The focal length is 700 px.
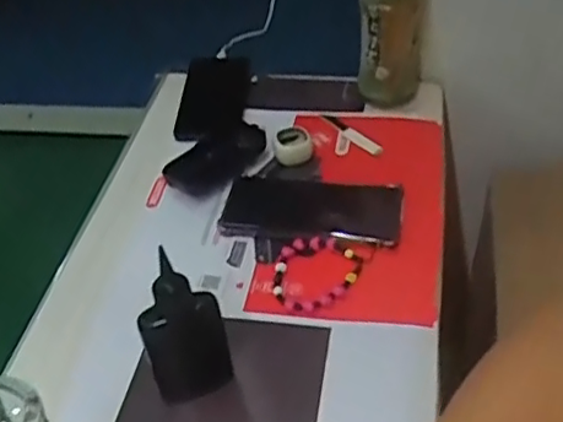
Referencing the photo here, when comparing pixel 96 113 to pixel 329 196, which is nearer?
pixel 329 196

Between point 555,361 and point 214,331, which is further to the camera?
point 214,331

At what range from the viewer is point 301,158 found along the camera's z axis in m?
0.712

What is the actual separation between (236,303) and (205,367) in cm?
8.4

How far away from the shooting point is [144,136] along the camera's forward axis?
2.503ft

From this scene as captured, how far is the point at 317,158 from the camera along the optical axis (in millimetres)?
702

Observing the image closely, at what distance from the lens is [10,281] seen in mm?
887

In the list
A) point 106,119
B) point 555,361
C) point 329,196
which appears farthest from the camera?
point 106,119

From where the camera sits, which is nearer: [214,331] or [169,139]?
[214,331]

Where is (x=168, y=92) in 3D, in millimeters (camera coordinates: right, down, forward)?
(-129, -135, 809)

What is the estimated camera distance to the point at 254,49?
103.1 centimetres

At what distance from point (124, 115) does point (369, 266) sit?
422 mm

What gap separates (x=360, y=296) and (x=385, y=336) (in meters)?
0.049

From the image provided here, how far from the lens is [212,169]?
2.299 ft

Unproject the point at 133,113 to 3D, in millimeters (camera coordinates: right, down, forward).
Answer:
(-185, -122, 884)

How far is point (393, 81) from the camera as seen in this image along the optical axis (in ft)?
2.466

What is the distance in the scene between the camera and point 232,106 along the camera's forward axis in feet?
2.487

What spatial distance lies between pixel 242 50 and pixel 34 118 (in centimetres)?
31.6

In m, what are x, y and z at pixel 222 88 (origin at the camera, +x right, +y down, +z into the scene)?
(-0.065, -0.136, 0.786)

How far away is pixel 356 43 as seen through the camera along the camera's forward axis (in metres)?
0.754

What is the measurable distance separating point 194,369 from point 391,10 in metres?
0.386

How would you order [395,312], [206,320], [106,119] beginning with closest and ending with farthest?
[206,320], [395,312], [106,119]
